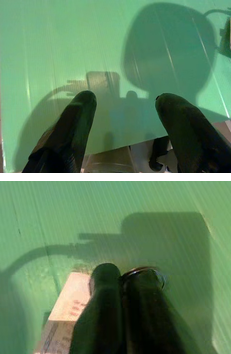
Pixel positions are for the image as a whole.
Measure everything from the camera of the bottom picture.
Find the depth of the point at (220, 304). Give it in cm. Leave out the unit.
10.4
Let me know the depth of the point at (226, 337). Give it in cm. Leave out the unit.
10.0
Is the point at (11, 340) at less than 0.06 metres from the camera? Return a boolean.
false
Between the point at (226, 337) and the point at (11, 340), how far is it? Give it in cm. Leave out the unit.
11.1
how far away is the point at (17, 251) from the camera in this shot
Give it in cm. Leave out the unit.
12.5
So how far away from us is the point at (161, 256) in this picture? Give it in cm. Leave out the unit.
11.5
